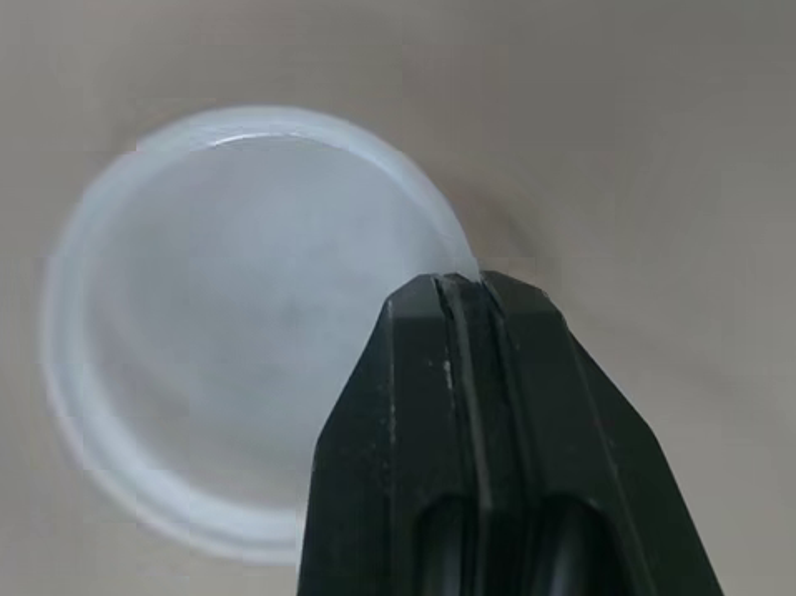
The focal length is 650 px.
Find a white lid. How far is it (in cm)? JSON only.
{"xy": [226, 264], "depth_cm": 10.8}
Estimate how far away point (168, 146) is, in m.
0.107
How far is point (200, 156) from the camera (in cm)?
10.7
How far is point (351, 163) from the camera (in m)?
0.107
